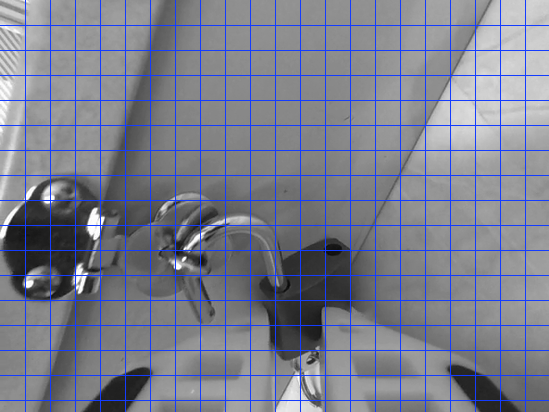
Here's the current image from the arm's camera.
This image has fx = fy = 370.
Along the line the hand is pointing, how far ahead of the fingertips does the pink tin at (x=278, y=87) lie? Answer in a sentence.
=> Counting only the direction the gripper points, the pink tin at (x=278, y=87) is ahead of the jaw tips by 0.8 cm.
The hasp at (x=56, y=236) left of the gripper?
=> Yes
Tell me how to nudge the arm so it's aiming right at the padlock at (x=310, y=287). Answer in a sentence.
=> Getting the TCP in line with the padlock at (x=310, y=287) takes 0.3 cm right and 1.5 cm up.
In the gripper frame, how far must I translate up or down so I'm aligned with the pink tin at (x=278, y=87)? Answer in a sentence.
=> From the hand camera's perspective, the pink tin at (x=278, y=87) is offset from the gripper centerline by 5.8 cm up.
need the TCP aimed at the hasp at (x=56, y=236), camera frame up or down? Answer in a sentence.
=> Judging by the wrist camera, the tool tip reaches alignment with the hasp at (x=56, y=236) by moving up.
